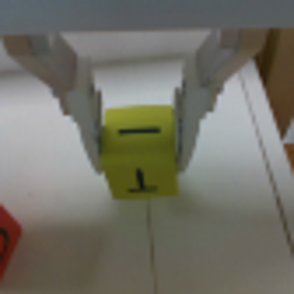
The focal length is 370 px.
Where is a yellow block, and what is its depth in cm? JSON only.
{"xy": [138, 159], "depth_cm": 20.0}
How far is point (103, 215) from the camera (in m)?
0.213
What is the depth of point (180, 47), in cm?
27.6
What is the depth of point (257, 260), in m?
0.194
